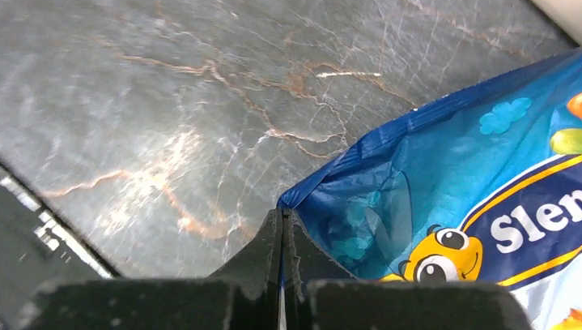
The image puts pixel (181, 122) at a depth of 18.3 centimetres.
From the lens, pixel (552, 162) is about 14.0 centimetres away.
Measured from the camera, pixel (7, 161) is 18.0 centimetres away.
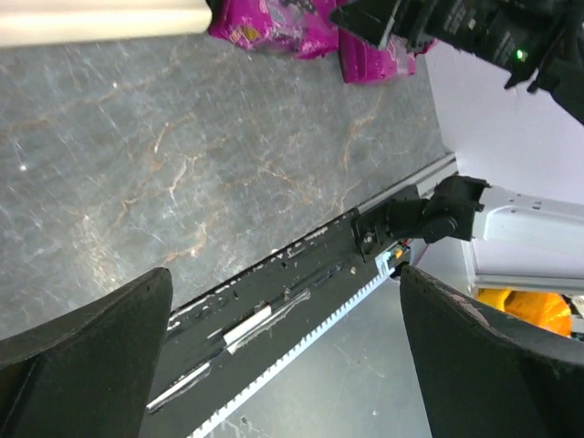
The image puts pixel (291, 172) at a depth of 49.7 centimetres.
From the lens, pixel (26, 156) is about 29.6 centimetres away.
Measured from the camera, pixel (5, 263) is 28.4 centimetres away.
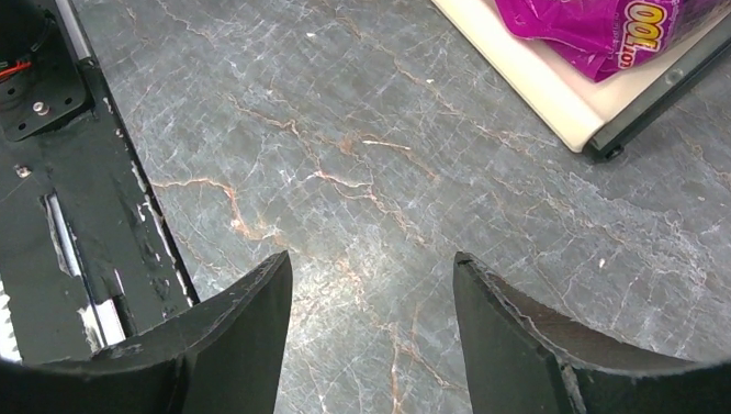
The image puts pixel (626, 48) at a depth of 27.8 centimetres.
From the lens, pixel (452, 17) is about 34.3 centimetres away.
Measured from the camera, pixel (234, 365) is 9.0 centimetres away.
